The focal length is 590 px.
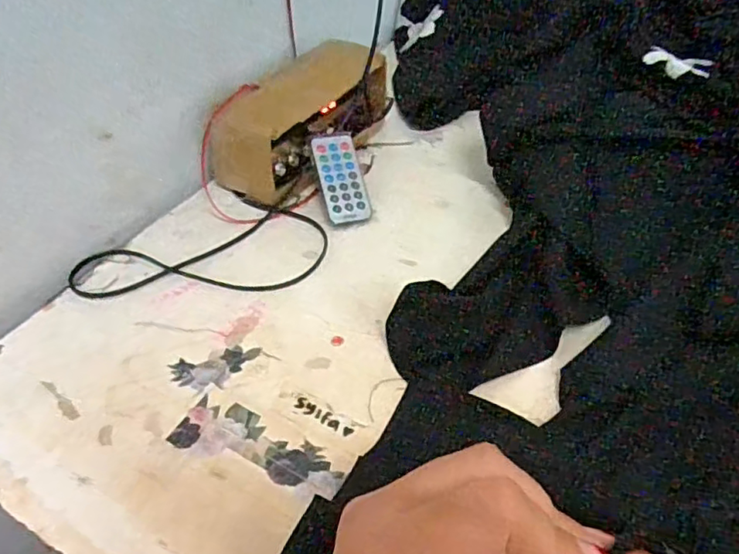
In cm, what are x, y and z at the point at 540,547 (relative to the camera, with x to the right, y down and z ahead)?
(4.7, 7.4, 16.0)

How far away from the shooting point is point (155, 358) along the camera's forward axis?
416 mm

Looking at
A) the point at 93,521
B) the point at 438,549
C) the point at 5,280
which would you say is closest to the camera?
the point at 438,549

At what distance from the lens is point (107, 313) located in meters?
0.446

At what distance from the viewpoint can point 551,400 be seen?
39.4 centimetres

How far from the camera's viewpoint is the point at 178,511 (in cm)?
34.4

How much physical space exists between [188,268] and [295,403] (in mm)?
156

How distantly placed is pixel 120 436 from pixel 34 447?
0.052m

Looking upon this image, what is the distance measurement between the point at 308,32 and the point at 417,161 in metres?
0.183

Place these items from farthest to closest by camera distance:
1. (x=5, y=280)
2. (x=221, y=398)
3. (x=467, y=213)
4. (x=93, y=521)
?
(x=467, y=213), (x=5, y=280), (x=221, y=398), (x=93, y=521)

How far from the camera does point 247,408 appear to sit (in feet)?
1.283

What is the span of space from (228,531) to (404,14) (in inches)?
25.04

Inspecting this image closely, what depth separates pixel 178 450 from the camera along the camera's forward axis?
371 millimetres

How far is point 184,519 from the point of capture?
34.1 centimetres

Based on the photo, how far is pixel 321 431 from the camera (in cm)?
38.0

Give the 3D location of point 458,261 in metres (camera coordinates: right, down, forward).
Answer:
(0.073, -0.012, 0.486)

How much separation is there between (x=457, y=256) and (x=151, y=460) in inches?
10.89

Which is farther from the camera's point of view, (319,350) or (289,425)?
(319,350)

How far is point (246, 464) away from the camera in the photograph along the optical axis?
1.193 feet

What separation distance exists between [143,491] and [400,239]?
0.277 metres

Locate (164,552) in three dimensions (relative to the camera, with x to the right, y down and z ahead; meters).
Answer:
(-0.116, 0.156, 0.327)

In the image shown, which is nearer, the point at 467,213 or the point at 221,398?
the point at 221,398
